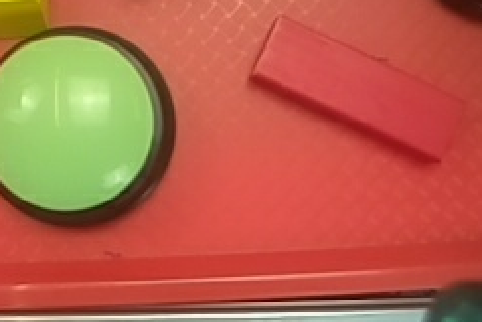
Would a 2 centimeters slot accommodate the block at (356, 89) widthwise? (Y/N)
Answer:
N
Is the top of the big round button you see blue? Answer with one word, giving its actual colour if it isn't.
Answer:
Green
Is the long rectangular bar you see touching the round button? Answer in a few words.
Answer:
No, they are apart.
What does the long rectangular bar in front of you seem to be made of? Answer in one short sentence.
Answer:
It seems to be made of painted wood.
